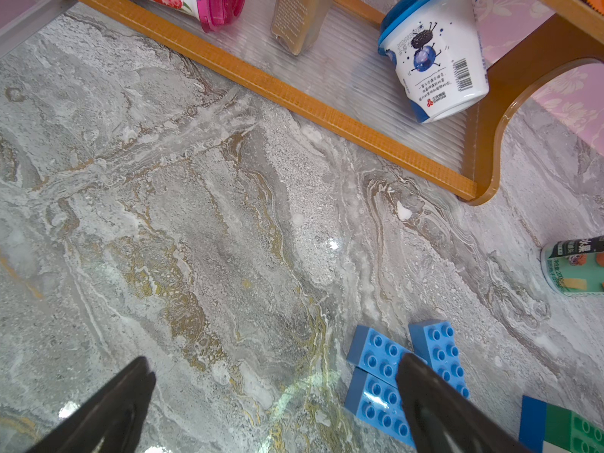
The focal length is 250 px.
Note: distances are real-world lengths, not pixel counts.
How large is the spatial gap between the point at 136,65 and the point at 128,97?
0.034 m

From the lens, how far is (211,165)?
0.226m

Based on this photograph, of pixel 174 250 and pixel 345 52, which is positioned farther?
pixel 345 52

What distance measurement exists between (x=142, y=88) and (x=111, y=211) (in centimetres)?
11.2

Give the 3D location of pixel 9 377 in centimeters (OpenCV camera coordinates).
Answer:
(-18.9, 9.2, 14.5)

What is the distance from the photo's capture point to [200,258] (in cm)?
20.5

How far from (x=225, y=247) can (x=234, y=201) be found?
4.0cm

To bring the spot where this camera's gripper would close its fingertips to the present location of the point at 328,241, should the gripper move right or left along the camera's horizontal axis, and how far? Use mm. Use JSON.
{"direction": "right", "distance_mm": 35}

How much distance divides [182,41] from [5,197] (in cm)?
19.1

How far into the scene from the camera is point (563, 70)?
0.908 feet

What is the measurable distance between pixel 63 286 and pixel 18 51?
0.191 metres

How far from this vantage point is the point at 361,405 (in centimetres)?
20.9

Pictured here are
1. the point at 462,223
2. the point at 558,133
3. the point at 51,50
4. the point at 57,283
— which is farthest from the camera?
the point at 558,133

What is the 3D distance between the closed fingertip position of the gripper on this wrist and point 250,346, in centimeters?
12.2

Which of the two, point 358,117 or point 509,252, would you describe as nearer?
point 358,117

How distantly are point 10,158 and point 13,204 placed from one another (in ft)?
0.115

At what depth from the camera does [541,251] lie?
36.4 centimetres

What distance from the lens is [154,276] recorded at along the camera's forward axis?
0.189m

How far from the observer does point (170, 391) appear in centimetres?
17.7

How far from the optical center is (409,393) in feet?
0.305

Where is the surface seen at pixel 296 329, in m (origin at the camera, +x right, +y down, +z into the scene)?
(-0.006, 0.084, 0.222)

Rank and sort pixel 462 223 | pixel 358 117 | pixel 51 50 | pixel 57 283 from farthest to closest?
pixel 462 223 > pixel 358 117 > pixel 51 50 > pixel 57 283

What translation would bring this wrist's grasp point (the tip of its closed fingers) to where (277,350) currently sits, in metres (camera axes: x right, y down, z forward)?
(-0.011, 0.048, 0.117)

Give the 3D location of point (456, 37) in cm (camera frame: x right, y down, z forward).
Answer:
(14.5, -16.9, 25.7)

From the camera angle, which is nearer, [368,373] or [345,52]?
[368,373]

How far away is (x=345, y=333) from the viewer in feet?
0.781

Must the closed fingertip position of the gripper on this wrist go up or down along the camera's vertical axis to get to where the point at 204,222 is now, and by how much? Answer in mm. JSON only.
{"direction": "up", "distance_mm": 52}
